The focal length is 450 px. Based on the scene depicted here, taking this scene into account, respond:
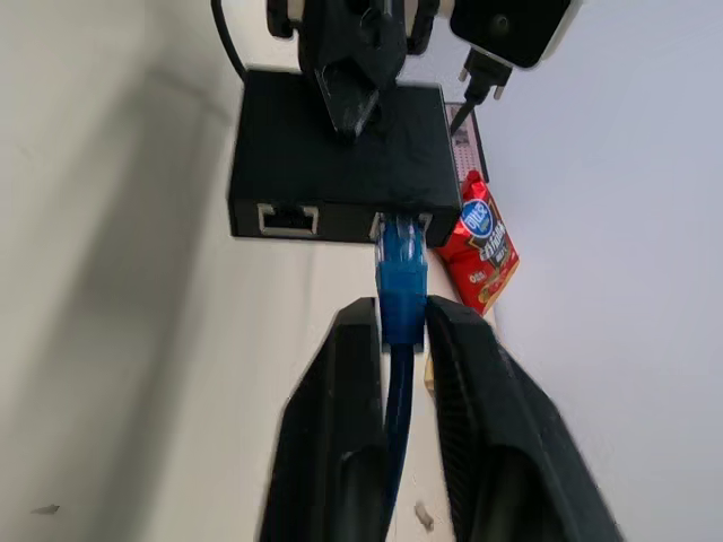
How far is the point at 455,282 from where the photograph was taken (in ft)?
2.064

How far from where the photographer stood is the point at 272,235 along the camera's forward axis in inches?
4.90

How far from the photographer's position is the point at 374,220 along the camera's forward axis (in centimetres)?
11.5

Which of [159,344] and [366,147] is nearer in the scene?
[366,147]

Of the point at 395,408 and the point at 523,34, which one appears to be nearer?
the point at 395,408

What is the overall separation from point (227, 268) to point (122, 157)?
7.1 cm

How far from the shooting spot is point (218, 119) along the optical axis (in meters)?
0.271

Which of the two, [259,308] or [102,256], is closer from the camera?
[102,256]

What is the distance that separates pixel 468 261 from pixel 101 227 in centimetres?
50.4

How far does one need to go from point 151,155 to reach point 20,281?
9.2 centimetres

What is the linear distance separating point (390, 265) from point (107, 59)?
0.191 m

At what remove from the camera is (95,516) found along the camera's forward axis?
141 mm

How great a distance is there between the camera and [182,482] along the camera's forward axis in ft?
0.564

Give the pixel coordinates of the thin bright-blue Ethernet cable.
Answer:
(401, 272)

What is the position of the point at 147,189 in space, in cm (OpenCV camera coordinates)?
(-9.6, -3.7, 20.3)

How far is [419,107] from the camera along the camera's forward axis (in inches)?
5.13

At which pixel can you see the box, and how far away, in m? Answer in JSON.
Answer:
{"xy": [340, 158], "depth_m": 0.114}

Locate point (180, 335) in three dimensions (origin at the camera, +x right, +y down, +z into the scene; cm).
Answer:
(-7.6, 2.8, 19.3)

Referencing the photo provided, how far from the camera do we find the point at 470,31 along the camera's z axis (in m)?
0.171
